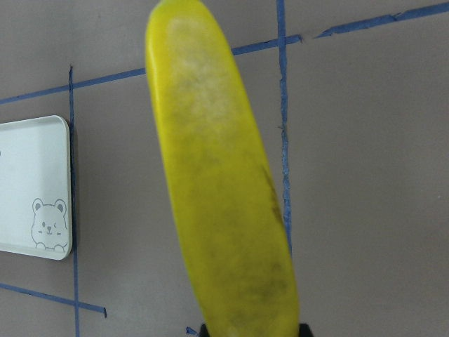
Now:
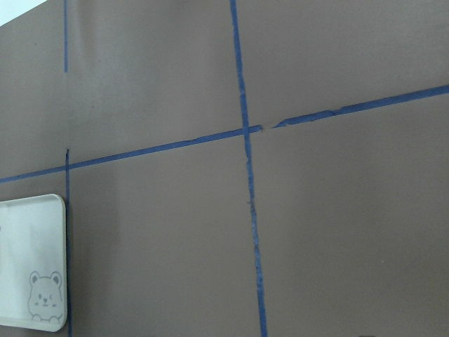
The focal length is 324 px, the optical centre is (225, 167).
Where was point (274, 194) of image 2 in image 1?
[311, 117]
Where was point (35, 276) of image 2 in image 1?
[38, 204]
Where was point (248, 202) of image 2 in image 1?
[279, 126]
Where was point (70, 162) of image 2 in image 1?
[74, 81]
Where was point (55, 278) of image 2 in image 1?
[60, 206]
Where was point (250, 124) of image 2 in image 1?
[287, 34]
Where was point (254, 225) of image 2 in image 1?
[284, 152]
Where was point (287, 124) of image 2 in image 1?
[334, 33]
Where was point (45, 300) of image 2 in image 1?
[49, 228]
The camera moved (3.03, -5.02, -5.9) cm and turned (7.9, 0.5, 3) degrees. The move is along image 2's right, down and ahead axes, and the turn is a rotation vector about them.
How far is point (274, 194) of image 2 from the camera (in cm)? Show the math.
In image 1: (311, 117)
Lens distortion: small
With the camera's turn undone = (311, 117) rotated by (-7.9, -0.5, -3) degrees = (305, 158)
Disparity in y = 158 − 194 = -36 px
Pixels from centre = 158 − 167 = -9 px
Depth = (focal length × move down − pixels from centre × move ahead) ÷ disparity = (324 × (-5.02) − (-9) × (-5.9)) ÷ (-36) = (-1626.48 − 53.1) ÷ (-36) = -1679.58 ÷ (-36) = 46.7 cm
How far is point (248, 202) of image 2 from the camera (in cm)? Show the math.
In image 1: (279, 126)
Lens distortion: small
With the camera's turn undone = (279, 126) rotated by (-7.9, -0.5, -3) degrees = (275, 168)
Disparity in y = 168 − 202 = -34 px
Pixels from centre = 168 − 167 = 1 px
Depth = (focal length × move down − pixels from centre × move ahead) ÷ disparity = (324 × (-5.02) − 1 × (-5.9)) ÷ (-34) = (-1626.48 − (-5.9)) ÷ (-34) = -1620.58 ÷ (-34) = 47.7 cm
